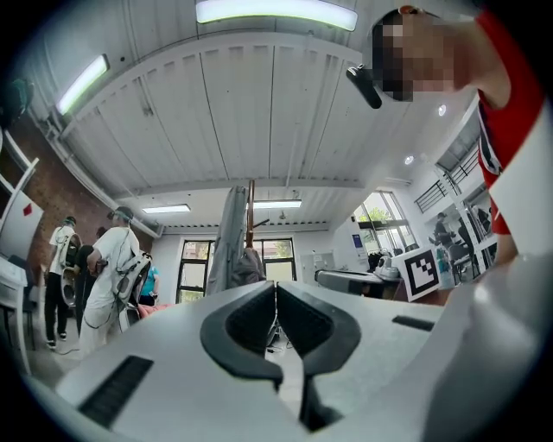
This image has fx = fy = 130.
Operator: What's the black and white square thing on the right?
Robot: It's a printed fiducial marker, like an ArUco or AprilTag, on a white panel.
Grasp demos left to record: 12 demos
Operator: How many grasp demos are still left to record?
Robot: There are 12 demos left to record.
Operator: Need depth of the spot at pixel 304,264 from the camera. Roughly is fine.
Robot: By my estimate, the spot at pixel 304,264 is 3.5 metres from the camera.
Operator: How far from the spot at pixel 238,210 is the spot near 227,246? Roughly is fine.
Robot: The Euclidean distance from the spot near 227,246 to the spot at pixel 238,210 measures 0.2 metres.
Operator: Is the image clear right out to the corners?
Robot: No, the corners go dark from the fisheye lens vignetting.
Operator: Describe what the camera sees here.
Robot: A fisheye view from a gripper with black jaws in a bright room with a white ceiling, a person in red leaning in at the right with their face pixelated, and people wearing backpack-like gear at the left.
